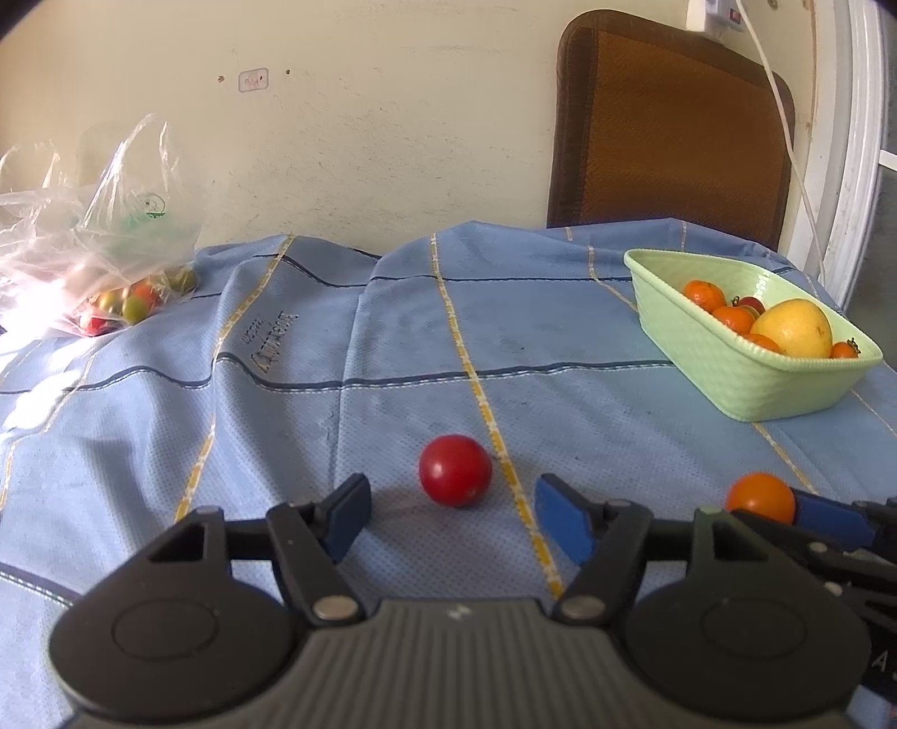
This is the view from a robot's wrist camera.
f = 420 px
closest between the blue cloth @ (313, 363) and the red cherry tomato @ (456, 466) ... the red cherry tomato
sensor-to-green basket @ (752, 383) distance ... 0.176 metres
the red cherry tomato @ (456, 466) measured width ... 0.027 metres
sensor-to-big yellow fruit @ (795, 325) distance ... 0.190 metres
range the big yellow fruit @ (795, 325) to the small orange fruit @ (705, 294) ... 0.088 metres
Euclidean the green basket @ (752, 383)–the blue cloth @ (313, 363) ... 0.245 metres
